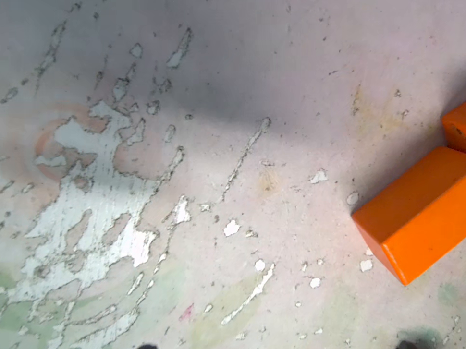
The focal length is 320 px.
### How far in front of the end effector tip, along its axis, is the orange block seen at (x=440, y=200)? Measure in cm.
5.7cm

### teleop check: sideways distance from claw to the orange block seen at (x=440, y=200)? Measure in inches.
2.8in right

